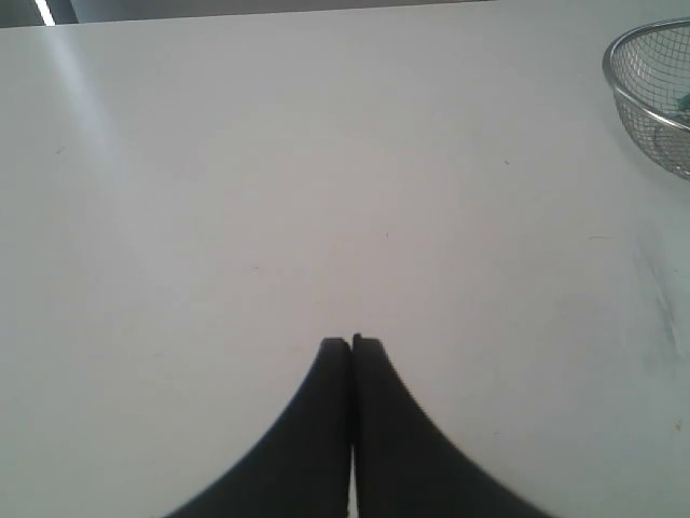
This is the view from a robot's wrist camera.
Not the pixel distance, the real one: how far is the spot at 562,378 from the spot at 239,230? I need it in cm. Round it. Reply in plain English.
The estimated distance from the spot at 239,230 to the spot at 562,378 is 21 cm.
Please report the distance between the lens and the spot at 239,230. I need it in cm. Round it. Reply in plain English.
From where the picture was taken, the spot at 239,230 is about 36 cm away.
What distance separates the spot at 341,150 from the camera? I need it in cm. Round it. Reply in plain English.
The z-distance from the camera to the spot at 341,150 is 42 cm.
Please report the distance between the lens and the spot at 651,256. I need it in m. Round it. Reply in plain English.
The spot at 651,256 sits 0.32 m from the camera.
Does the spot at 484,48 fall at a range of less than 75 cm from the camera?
Yes
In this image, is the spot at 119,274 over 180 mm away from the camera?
Yes
